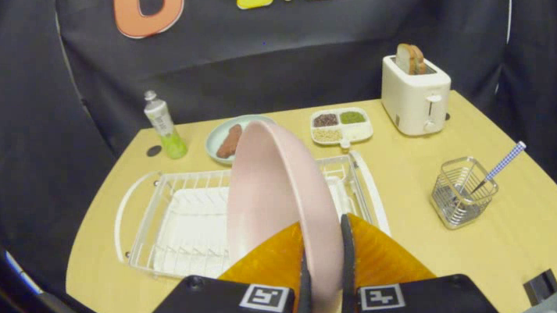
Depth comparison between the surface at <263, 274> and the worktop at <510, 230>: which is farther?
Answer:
worktop at <510, 230>
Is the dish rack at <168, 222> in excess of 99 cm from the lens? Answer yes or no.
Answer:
no
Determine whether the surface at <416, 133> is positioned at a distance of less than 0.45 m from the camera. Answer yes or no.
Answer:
no
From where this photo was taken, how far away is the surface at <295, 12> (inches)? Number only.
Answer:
26.5
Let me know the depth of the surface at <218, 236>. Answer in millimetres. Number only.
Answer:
452
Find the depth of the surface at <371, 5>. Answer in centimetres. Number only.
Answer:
63.7
